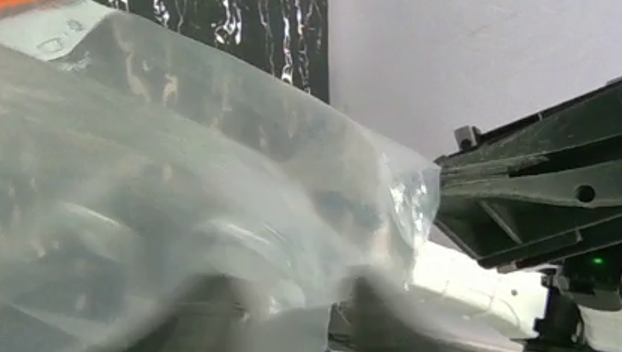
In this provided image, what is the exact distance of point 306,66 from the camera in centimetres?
80.5

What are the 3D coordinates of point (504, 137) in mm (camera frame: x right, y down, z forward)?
(90, -18, 302)

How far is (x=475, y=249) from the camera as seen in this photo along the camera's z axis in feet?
1.037

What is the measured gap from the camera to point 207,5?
1.986ft

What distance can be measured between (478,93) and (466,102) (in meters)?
0.020

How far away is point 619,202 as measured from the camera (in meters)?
0.281

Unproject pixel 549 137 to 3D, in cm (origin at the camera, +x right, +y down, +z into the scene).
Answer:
(10.8, -1.8, 29.4)

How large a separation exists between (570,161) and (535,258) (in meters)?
0.052

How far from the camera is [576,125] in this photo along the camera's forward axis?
0.293 m

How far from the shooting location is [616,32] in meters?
0.749

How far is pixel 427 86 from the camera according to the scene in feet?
2.799

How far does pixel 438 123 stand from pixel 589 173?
0.582 m

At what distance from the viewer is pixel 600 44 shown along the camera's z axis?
2.487ft

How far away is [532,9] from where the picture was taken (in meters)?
0.778

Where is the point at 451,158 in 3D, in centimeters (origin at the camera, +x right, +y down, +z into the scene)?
(6.5, -0.8, 30.0)

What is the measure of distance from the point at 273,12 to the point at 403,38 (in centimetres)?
21.0

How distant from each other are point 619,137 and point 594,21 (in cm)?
52.9
